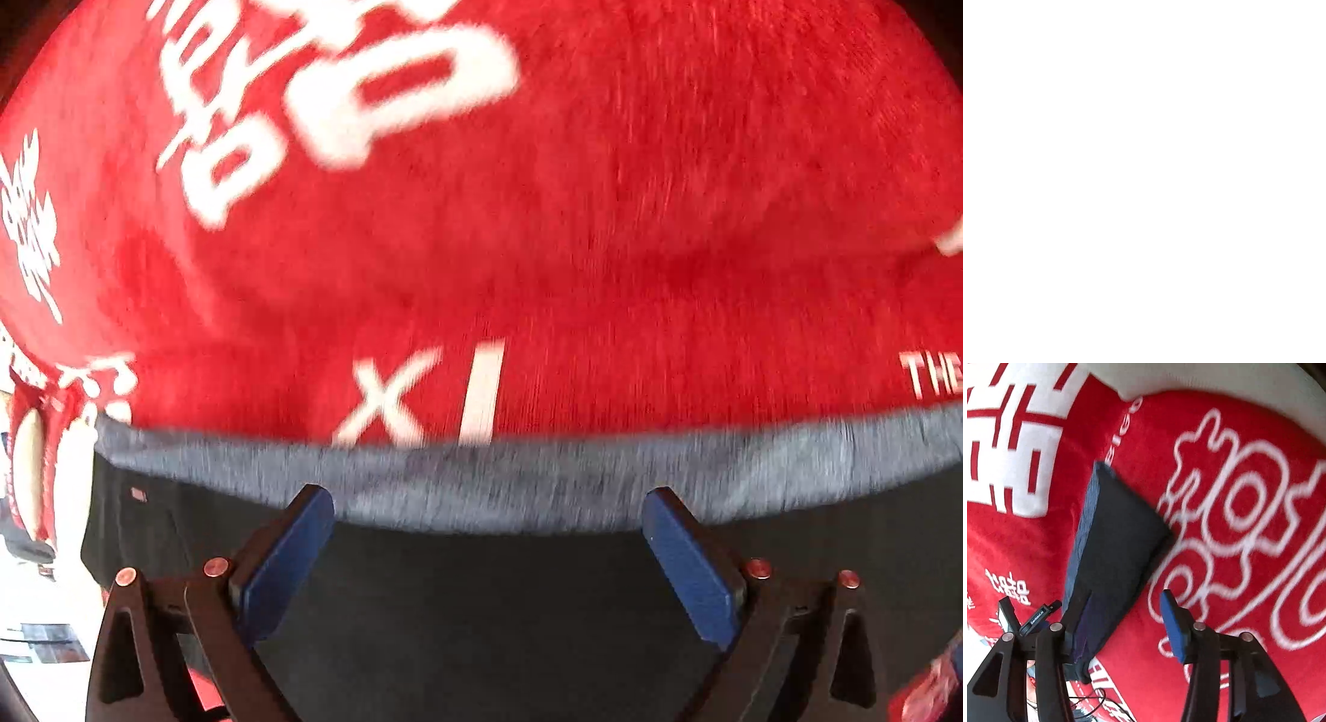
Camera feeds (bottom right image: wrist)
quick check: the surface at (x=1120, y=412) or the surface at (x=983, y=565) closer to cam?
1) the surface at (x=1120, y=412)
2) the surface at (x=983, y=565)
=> 1
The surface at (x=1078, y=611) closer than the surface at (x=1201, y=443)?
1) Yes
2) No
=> 1
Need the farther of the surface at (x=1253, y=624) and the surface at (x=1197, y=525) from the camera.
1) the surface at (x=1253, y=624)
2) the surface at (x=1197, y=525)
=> 2
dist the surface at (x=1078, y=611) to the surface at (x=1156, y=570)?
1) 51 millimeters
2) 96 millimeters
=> 2
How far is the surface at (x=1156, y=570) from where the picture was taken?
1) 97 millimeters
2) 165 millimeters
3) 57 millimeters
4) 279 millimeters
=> 2
